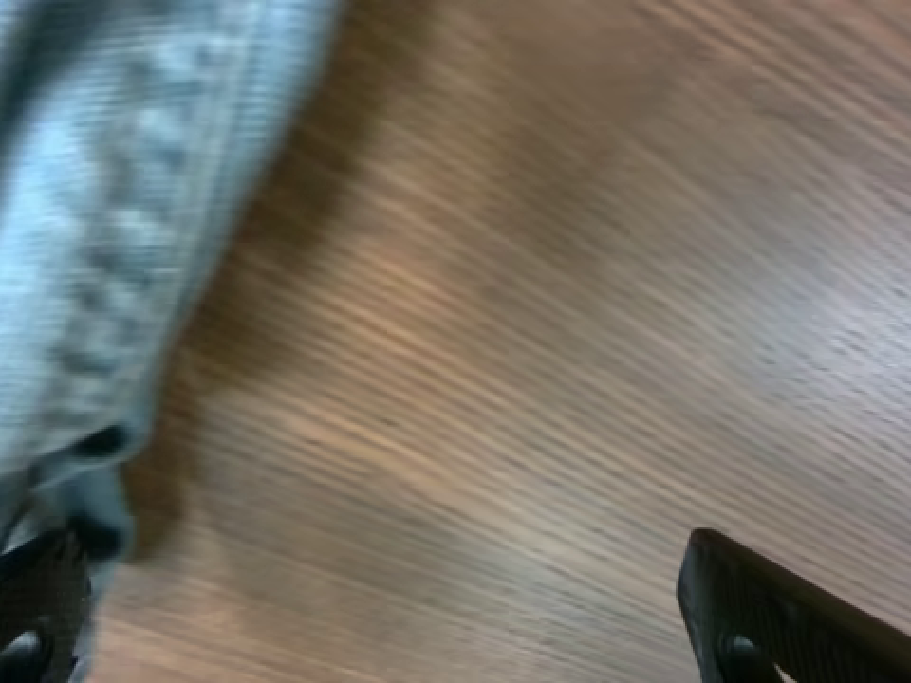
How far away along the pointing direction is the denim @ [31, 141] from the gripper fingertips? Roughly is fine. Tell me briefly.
The denim @ [31, 141] is 2 cm ahead.
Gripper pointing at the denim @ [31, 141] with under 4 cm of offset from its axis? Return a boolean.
false
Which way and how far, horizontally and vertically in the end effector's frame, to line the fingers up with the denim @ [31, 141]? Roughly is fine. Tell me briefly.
You'd move 5 cm left and 6 cm up.
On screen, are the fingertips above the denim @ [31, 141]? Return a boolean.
False.
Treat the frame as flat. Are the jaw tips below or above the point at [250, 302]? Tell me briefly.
The jaw tips appear below the point at [250, 302] in the frame.
